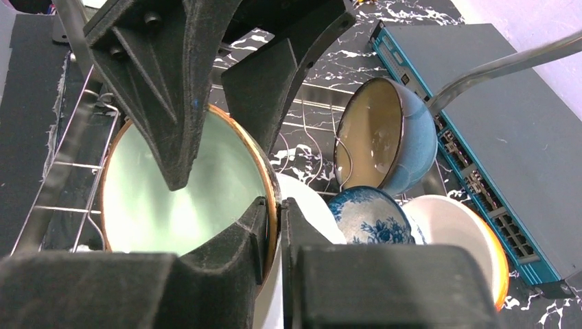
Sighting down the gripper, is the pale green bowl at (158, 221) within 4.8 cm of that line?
No.
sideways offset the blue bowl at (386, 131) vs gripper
11.5 cm to the right.
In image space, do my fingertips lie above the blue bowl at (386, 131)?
No.
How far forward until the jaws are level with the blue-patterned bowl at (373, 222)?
5.0 cm.
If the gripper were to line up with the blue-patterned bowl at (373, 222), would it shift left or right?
Right.
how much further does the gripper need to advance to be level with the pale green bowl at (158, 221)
1.1 cm.
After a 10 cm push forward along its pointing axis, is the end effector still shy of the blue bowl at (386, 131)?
Yes.
